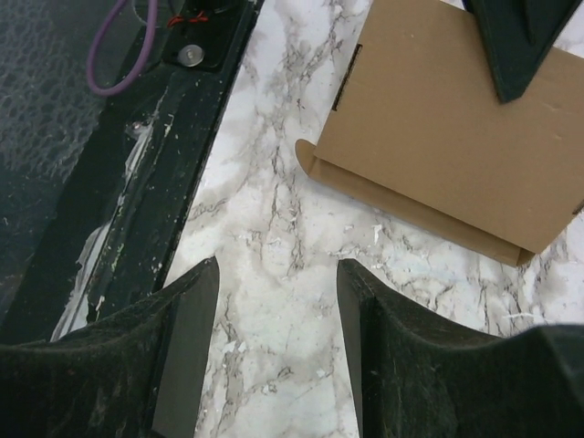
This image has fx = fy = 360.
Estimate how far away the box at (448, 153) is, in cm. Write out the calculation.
True size ≈ 13.1 cm
Endpoints: (417, 224), (488, 65)
Size in pixels = √((488 − 417)² + (224 − 65)²) = 174 px
Depth = focal length × true size / size in pixels = 360 × 13.1 / 174 = 27.1 cm
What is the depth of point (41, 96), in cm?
39.6
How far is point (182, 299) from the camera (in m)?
0.099
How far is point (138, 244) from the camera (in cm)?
33.4
